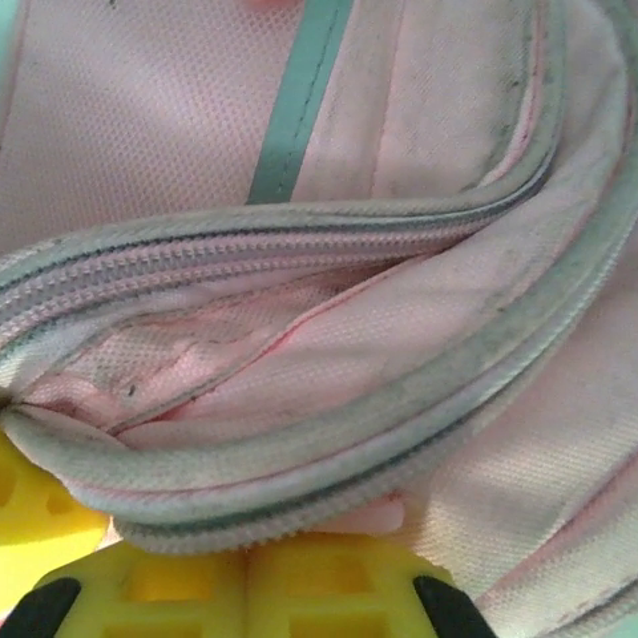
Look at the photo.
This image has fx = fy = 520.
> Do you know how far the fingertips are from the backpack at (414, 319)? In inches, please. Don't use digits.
Two inches.
